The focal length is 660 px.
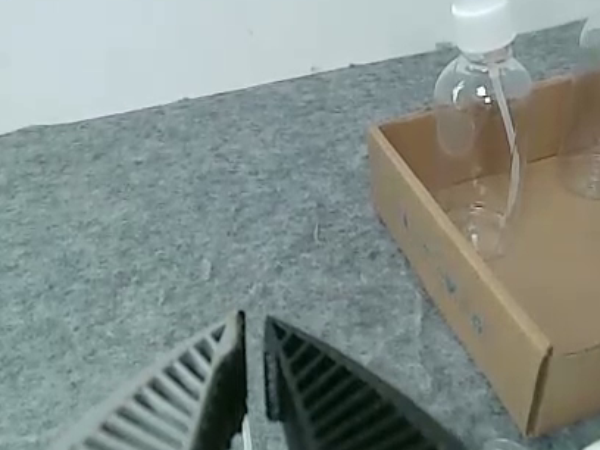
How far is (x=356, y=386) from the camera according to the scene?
105mm

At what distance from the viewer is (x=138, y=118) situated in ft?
1.529

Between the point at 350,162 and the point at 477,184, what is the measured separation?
78 millimetres

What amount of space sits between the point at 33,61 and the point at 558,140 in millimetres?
336

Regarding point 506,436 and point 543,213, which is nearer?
point 506,436

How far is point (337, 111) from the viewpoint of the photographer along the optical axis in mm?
448

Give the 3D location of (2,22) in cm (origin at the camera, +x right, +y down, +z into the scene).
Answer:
(-18.8, -12.8, 42.5)

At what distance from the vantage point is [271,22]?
0.461m

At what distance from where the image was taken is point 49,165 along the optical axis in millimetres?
430

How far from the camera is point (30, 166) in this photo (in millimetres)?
431

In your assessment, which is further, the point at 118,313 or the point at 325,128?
the point at 325,128

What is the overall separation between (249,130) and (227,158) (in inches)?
1.33

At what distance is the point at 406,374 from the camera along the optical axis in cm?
28.0

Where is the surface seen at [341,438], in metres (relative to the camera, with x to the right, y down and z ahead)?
(0.006, 0.030, 0.092)

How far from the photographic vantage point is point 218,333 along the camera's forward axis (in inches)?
4.72

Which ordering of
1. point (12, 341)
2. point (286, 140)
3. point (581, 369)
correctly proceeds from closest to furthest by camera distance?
point (581, 369) < point (12, 341) < point (286, 140)

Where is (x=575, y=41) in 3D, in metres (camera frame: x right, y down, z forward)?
(0.201, -0.134, 0.480)

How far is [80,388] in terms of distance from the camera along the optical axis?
290 millimetres

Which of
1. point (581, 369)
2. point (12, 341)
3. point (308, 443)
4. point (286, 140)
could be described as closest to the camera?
point (308, 443)

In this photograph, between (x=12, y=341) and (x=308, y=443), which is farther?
(x=12, y=341)

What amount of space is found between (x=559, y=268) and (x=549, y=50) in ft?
0.742

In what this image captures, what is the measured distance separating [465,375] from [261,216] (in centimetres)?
14.7

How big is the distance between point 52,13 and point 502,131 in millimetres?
300
